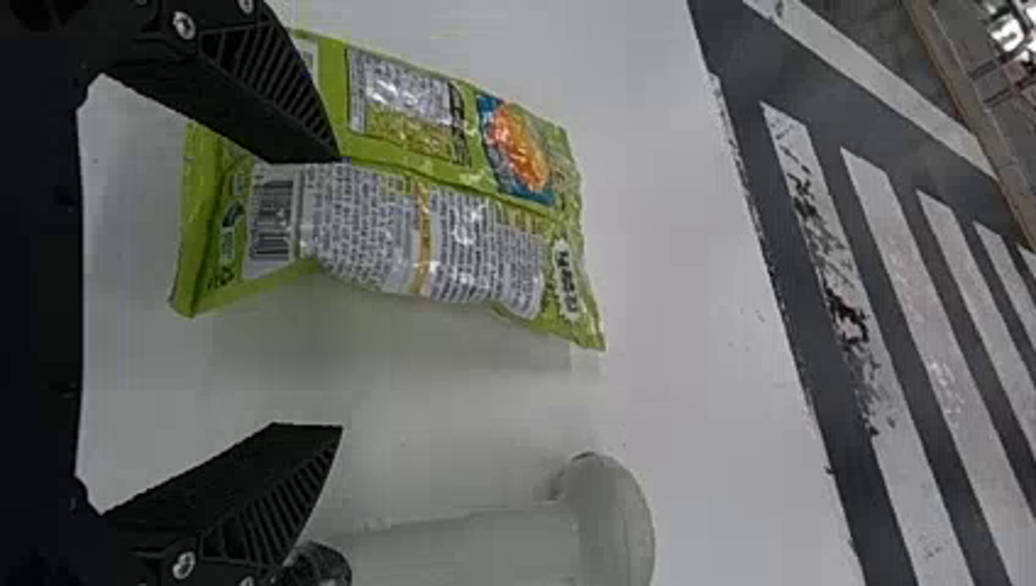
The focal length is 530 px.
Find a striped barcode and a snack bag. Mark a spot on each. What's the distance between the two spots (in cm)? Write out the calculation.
Striped barcode: pixel (274, 191), depth ≈ 22.2 cm
Snack bag: pixel (436, 220), depth ≈ 25.6 cm
Offset in the image plane ≈ 6.3 cm
Depth offset = 25.6 − 22.2 = 3.4 cm
Distance = √(offset in the image plane² + depth offset²) = √(6.3² + 3.4²) = 7.2 cm
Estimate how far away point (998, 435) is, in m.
2.642
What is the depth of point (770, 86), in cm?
278.1
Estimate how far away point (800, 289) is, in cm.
210.1
